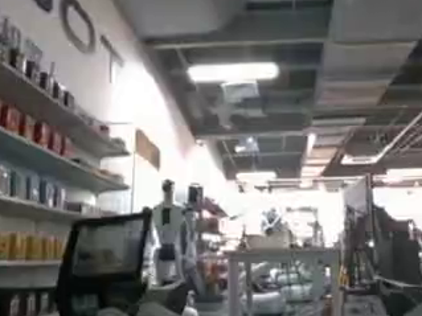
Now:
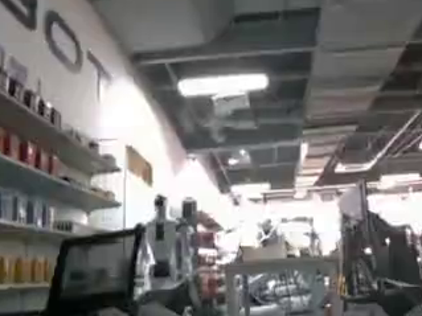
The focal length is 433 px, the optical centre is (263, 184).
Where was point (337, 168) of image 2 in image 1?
[344, 160]
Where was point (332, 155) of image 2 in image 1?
[339, 146]
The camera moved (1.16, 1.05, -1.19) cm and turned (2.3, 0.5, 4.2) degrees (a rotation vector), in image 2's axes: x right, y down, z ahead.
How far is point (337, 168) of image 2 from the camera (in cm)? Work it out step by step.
Match in image 1: (344, 160)
Lens distortion: small
With the camera's turn undone = (344, 160) rotated by (-2.3, -0.5, -4.2) degrees = (339, 172)
Disparity in y = 172 - 168 = 4 px, too small to triangulate
Depth by eye: about 367.7 cm
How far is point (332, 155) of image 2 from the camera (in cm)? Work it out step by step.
Match in image 1: (339, 146)
Lens distortion: small
With the camera's turn undone = (339, 146) rotated by (-2.3, -0.5, -4.2) degrees = (333, 158)
Disparity in y = 158 - 155 = 3 px, too small to triangulate
Depth by eye: about 367.9 cm
